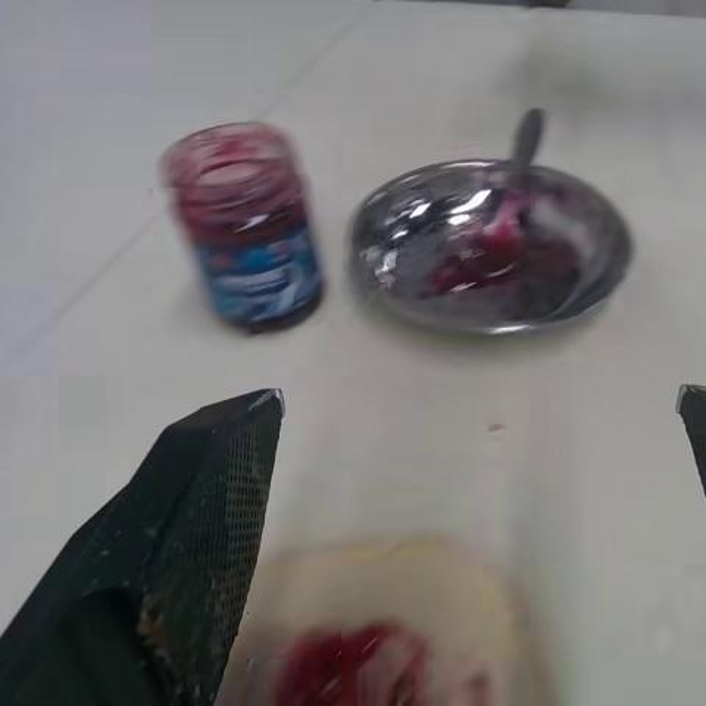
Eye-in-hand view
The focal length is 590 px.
Operator: Do you know how wide the jam jar is? A rough figure will do.
Robot: 5 cm or so.
Operator: In the real world, how long is the jam jar? A rough figure will do.
Robot: My estimate is 9 cm.
Operator: Find the distance between the jam jar and the camera. A rough figure will do.
Robot: Looks like 23 cm.
